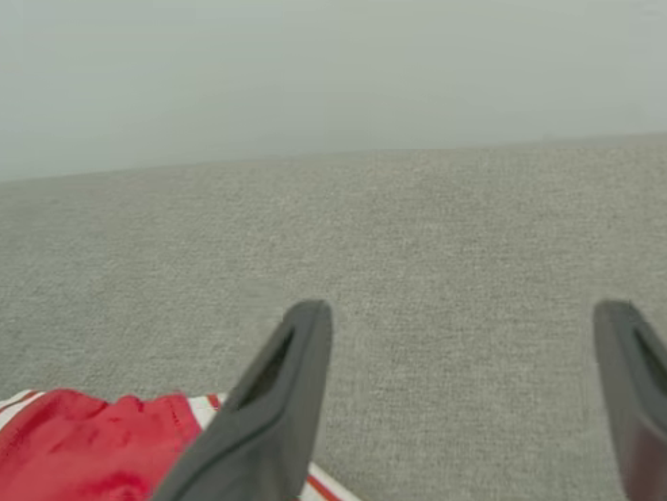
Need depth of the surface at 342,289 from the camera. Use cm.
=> 30.8 centimeters.
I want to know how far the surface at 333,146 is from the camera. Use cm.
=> 64.2 centimeters.
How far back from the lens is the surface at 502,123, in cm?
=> 58.5 centimeters.
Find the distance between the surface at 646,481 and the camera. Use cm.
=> 7.7 centimeters.
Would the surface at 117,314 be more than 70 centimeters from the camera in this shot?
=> No.
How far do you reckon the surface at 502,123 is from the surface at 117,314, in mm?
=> 384 millimeters.
